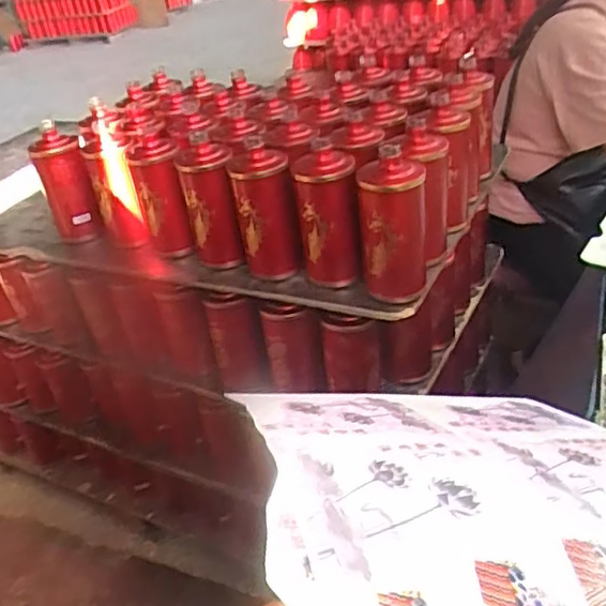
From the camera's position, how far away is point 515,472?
0.334 metres

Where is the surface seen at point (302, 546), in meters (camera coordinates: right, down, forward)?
(0.000, 0.109, 0.288)

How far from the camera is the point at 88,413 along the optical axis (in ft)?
4.825

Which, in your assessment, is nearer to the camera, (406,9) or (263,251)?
(263,251)

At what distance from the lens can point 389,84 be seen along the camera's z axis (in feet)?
3.611

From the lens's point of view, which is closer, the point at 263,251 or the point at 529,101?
the point at 263,251

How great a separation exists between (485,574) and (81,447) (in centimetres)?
150.5

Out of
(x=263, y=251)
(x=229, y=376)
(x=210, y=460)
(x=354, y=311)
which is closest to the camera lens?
(x=354, y=311)

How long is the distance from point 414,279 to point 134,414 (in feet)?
2.611

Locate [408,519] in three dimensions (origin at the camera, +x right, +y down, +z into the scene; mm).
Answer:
(49, 100, 296)

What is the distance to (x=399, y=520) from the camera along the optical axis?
295 mm

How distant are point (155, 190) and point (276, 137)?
0.216 m

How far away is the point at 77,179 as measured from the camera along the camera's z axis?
111.5cm

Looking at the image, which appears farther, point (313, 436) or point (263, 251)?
point (263, 251)

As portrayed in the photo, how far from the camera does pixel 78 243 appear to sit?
1.224 m

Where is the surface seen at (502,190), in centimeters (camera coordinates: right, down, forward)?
(46.0, -26.0, 147.8)

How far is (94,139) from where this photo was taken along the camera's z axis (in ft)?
3.606

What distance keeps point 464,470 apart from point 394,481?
0.042 m

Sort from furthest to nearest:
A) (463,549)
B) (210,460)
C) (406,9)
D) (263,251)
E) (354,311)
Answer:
(406,9), (210,460), (263,251), (354,311), (463,549)

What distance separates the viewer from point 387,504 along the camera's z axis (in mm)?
302

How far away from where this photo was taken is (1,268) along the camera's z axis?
1301mm

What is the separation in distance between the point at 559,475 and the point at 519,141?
119.1 centimetres

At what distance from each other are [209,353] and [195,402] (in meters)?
0.142
